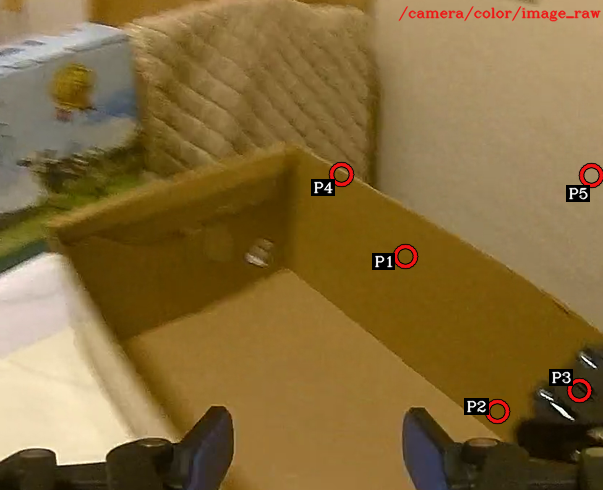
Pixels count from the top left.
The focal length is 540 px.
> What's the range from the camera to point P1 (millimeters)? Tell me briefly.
Maybe 379 millimetres.
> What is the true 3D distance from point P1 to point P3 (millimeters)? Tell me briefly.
Close to 184 millimetres.
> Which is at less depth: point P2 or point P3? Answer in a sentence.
I'd say point P3.
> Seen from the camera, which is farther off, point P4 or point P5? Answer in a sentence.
Point P5 is further.
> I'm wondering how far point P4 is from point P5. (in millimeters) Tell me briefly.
About 488 millimetres, straight-line.
